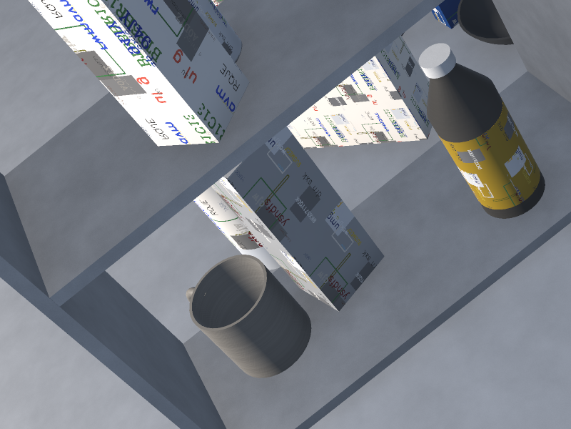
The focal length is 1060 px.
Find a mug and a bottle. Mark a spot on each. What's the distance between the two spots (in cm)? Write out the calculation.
Mug: pixel (262, 327), depth: about 101.5 cm
Bottle: pixel (480, 135), depth: about 95.1 cm
Gap in the image plane: about 26.7 cm
Depth gap = 101.5 - 95.1 = 6.4 cm
Straight-line distance = sqrt(gap in the image plane^2 + depth gap^2) = sqrt(26.7^2 + 6.4^2) = 27.5 cm
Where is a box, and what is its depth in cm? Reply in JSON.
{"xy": [300, 219], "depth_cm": 99.7}
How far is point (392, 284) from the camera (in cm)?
105.6
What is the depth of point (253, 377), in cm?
107.3
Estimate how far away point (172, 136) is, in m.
0.846
